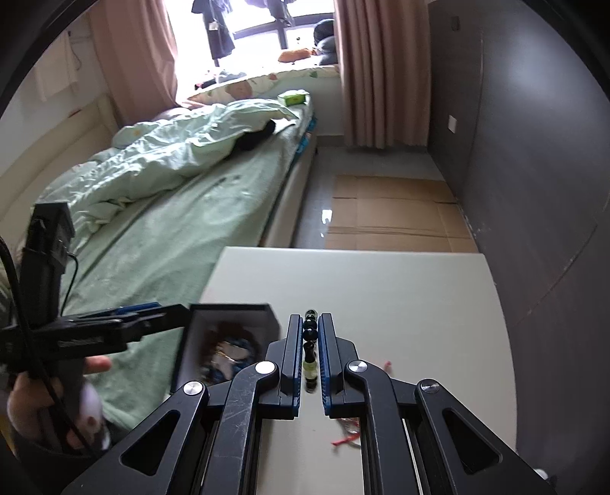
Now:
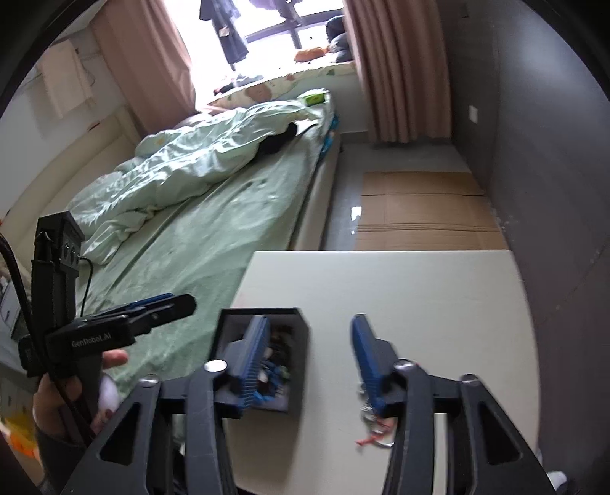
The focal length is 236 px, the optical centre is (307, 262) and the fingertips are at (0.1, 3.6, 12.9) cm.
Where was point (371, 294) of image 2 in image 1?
[341, 292]
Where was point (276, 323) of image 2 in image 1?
[246, 320]
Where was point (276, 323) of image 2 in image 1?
[246, 319]
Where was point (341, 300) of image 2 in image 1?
[310, 298]
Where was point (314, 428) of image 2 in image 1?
[286, 428]
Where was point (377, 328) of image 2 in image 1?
[340, 327]
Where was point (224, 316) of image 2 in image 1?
[193, 312]
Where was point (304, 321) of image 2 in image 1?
[275, 318]
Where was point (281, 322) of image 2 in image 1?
[251, 318]
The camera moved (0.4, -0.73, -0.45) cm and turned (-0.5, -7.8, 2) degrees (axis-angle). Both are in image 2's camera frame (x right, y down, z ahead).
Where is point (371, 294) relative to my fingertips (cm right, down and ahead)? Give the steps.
In image 1: (341, 292)
Lens distortion: small
Corrected for the turn = (341, 292) rotated by (0.5, 7.8, -2) degrees = (376, 289)
Parallax in x = 376 - 371 = 5 px, too small to triangulate
Depth ~ 30.4 cm
Right of the camera ~ 8.5 cm
Down from the camera ~ 4.3 cm
From the fingertips = (right, down, depth) - fingertips = (8.5, 4.3, 30.4) - (0.1, 3.6, 12.9) = (8.4, 0.7, 17.5) cm
Between the fingers? no
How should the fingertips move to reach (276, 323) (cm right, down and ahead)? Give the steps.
In image 1: (246, 320)
Lens distortion: small
Corrected for the turn = (246, 320) rotated by (0.5, 7.8, -2) degrees = (281, 318)
Parallax in x = 281 - 276 = 5 px, too small to triangulate
Depth ~ 28.5 cm
Right of the camera ~ -3.8 cm
Down from the camera ~ 7.7 cm
From the fingertips = (right, down, depth) - fingertips = (-3.8, 7.7, 28.5) - (0.1, 3.6, 12.9) = (-3.9, 4.1, 15.6) cm
Between the fingers? no
